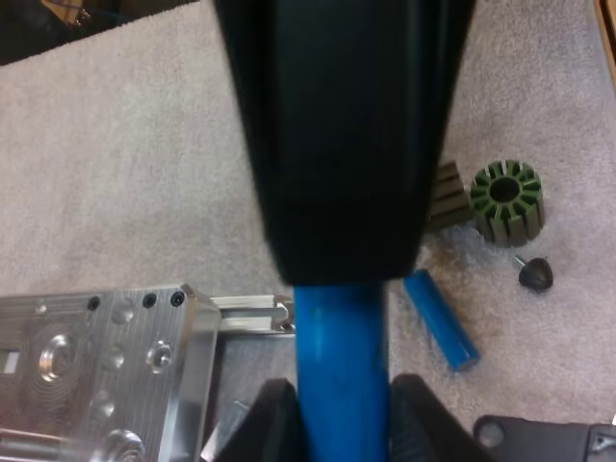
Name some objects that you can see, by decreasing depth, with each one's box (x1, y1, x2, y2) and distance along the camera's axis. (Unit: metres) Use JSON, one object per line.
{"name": "silver metal block", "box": [0, 286, 220, 462], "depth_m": 0.372}
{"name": "green motor stator", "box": [471, 160, 545, 247], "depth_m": 0.346}
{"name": "black plastic part", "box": [519, 258, 553, 292], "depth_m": 0.342}
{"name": "blue cylinder", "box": [403, 270, 480, 372], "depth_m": 0.340}
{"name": "black plastic part", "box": [474, 416, 616, 462], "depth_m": 0.313}
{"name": "blue cylinder", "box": [295, 283, 389, 462], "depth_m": 0.091}
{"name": "black plastic part", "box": [215, 0, 475, 285], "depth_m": 0.087}
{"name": "black plastic part", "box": [216, 379, 305, 462], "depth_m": 0.078}

